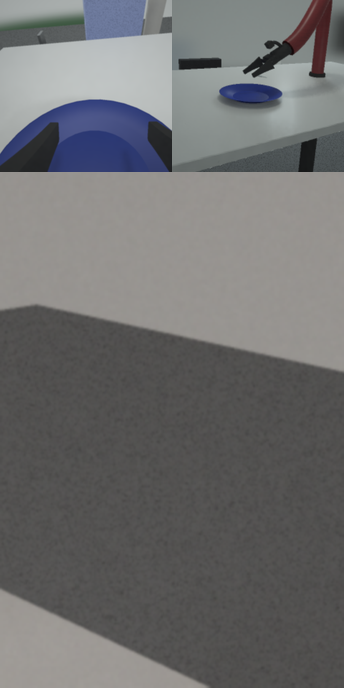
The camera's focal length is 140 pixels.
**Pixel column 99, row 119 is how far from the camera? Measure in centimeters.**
about 22.0 centimeters

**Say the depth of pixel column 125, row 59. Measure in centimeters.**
about 39.6 centimeters

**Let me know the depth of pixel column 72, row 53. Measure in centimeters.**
about 46.0 centimeters

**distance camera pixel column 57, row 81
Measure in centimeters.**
about 33.5 centimeters

